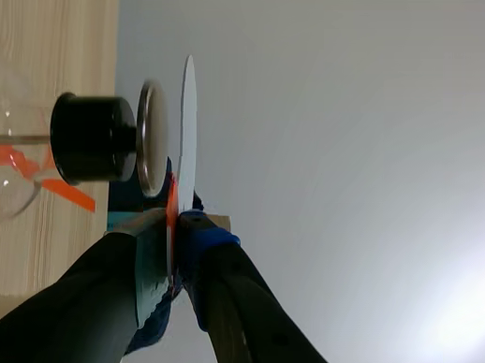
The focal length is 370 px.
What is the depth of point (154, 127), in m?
0.158
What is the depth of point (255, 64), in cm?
97.7
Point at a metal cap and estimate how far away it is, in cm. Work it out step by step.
Pixel: (152, 117)
Opposite edges: (151, 80), (151, 196)
Apparent size = 196 − 80 = 116 px
Actual size ≈ 4.9 cm
Distance from the camera = focal length × actual size ÷ apparent size = 370 × 4.9 ÷ 116 = 15.6 cm
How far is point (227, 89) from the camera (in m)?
1.008
